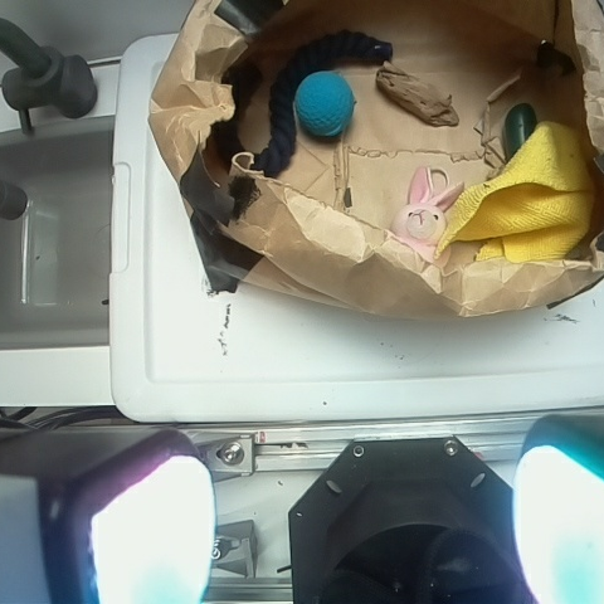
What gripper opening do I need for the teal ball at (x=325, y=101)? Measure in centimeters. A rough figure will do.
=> 4 cm
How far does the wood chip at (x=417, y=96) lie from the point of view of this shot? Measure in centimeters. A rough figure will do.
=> 29 cm
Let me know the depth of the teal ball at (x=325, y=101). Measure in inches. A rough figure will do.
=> 11 in
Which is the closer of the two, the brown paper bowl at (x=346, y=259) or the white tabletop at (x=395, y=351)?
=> the brown paper bowl
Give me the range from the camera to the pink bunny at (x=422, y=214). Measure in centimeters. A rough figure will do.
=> 26 cm
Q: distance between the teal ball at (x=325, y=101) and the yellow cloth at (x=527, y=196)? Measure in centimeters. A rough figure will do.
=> 14 cm
